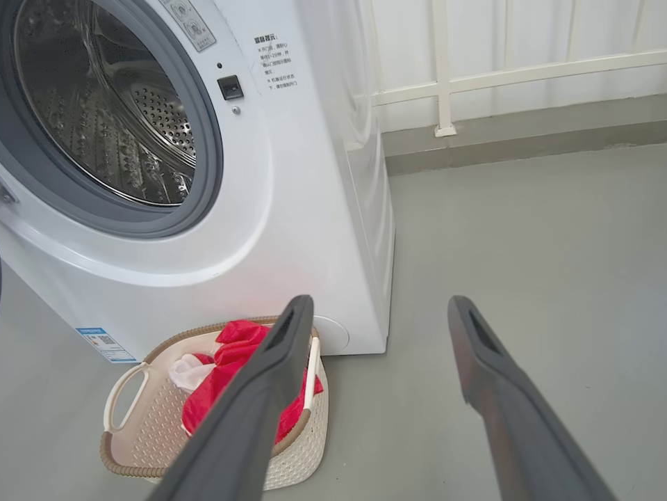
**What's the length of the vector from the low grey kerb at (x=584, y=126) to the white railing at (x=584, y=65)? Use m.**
roughly 0.223 m

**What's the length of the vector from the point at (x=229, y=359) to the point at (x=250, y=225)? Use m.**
roughly 0.212 m

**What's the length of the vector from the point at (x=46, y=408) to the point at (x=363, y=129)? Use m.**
roughly 0.835 m

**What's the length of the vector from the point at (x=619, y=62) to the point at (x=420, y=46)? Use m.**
roughly 0.619 m

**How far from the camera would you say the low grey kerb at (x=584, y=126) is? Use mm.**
Around 915 mm.

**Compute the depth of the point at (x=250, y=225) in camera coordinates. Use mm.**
Depth: 473 mm.

